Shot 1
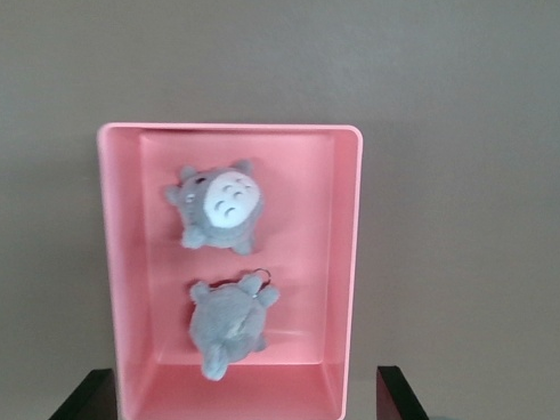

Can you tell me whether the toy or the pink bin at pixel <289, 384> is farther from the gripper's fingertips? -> The pink bin.
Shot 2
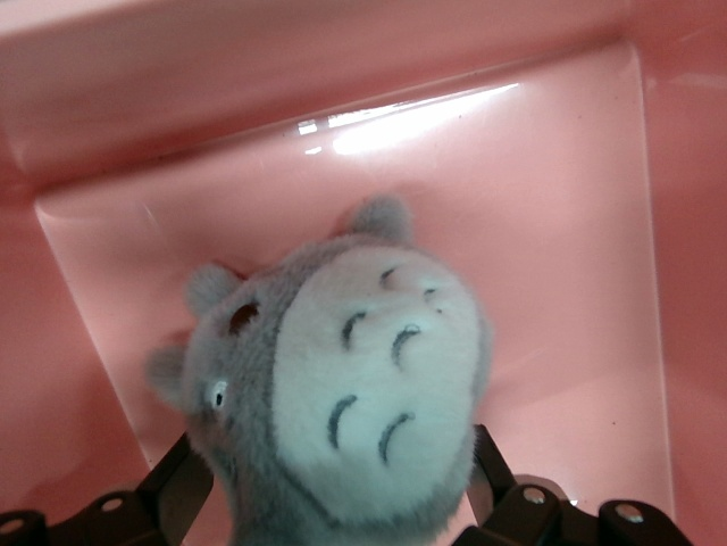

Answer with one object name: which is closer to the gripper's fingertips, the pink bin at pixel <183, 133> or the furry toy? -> The furry toy.
